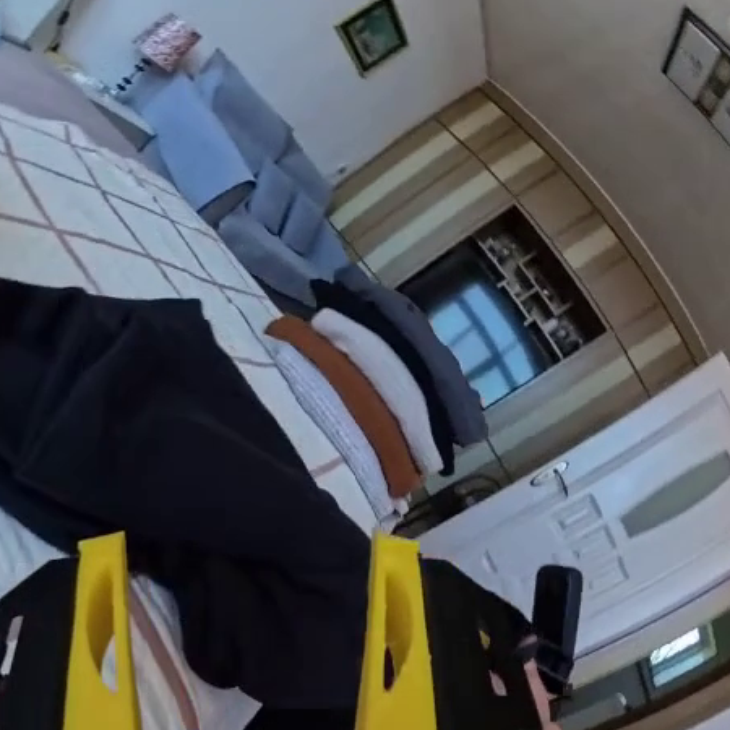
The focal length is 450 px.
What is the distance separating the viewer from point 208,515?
238mm

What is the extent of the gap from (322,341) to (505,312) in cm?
370.9

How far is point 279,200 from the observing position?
3.18m

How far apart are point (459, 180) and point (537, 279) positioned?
109.1cm

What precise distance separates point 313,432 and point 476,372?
3.60 m

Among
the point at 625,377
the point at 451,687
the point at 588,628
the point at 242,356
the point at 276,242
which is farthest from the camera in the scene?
the point at 625,377

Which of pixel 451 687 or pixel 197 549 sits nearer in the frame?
pixel 451 687

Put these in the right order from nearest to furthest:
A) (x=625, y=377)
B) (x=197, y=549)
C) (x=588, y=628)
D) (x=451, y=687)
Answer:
(x=451, y=687) < (x=197, y=549) < (x=588, y=628) < (x=625, y=377)

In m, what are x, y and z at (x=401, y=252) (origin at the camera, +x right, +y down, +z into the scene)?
(0.346, -1.006, 4.214)

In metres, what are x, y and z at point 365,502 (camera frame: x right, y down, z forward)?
(0.006, 0.223, 0.741)

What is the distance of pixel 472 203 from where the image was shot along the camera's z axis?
4.14 metres

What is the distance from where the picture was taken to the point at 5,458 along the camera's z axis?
0.19 metres

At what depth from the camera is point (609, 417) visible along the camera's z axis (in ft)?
12.55

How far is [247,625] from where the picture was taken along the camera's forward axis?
0.774ft

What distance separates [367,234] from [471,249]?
0.93 metres

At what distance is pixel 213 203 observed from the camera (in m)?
2.03

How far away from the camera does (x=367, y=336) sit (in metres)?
0.79

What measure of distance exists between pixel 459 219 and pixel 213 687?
4.31 metres

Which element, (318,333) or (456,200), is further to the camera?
(456,200)

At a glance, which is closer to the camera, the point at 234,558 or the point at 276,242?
the point at 234,558

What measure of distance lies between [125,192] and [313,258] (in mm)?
2944

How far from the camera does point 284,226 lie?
11.022 feet

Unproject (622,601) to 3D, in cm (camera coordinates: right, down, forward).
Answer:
(143.0, 105.5, 204.9)
